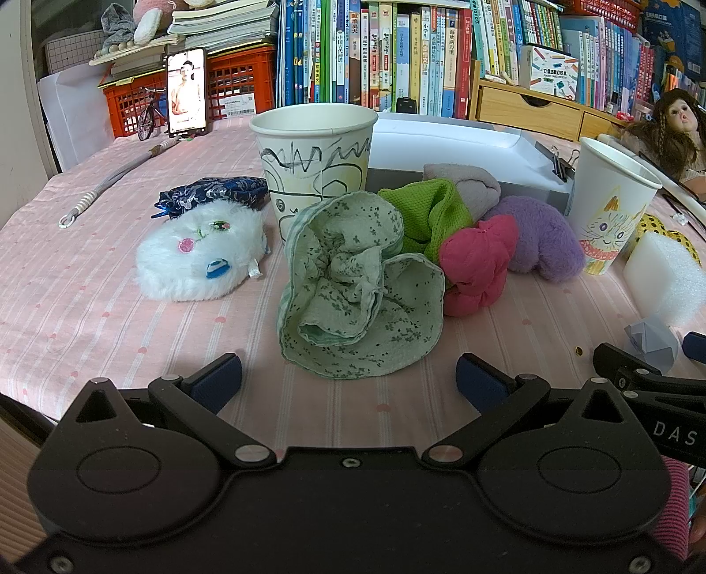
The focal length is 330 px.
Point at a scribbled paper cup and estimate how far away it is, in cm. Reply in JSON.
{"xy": [313, 164], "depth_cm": 16.0}
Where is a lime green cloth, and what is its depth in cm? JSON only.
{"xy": [426, 212], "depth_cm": 14.2}
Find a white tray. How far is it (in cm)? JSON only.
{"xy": [463, 141], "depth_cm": 40.5}
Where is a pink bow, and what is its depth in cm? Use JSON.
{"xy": [479, 263], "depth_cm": 13.1}
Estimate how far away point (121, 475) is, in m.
0.043
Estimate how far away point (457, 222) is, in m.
0.136
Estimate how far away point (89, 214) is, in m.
0.278
